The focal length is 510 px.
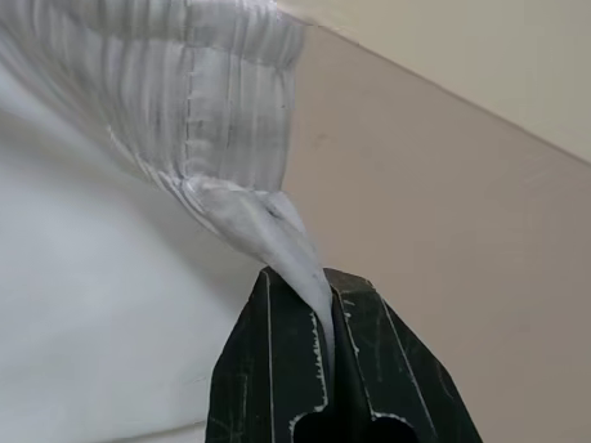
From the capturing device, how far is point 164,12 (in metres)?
0.081

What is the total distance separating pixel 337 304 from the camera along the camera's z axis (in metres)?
0.073

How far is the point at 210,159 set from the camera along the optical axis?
0.275 feet

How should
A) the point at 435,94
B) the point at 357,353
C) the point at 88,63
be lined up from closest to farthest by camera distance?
the point at 357,353, the point at 88,63, the point at 435,94

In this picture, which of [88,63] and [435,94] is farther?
[435,94]

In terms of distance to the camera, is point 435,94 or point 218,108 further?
point 435,94

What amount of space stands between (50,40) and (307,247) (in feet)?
0.198

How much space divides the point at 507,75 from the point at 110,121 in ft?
0.863

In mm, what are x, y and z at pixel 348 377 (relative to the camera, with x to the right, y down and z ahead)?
(7, 20, 64)

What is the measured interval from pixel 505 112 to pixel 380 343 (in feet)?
0.798

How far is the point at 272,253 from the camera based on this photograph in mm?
77

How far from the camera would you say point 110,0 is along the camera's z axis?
8.2cm

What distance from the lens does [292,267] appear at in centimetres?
7.6

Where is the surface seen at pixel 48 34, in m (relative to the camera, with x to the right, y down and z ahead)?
(-0.045, -0.034, 0.091)

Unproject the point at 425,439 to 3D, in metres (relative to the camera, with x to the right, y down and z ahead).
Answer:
(0.015, 0.025, 0.057)

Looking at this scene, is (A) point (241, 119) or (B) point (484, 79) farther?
(B) point (484, 79)

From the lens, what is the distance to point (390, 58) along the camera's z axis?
27.0 centimetres

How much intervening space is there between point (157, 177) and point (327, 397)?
0.158ft

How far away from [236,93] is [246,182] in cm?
1.4

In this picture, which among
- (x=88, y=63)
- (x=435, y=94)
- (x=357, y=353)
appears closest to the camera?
(x=357, y=353)

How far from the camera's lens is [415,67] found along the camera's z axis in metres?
0.272

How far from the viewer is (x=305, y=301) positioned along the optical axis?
0.238 feet
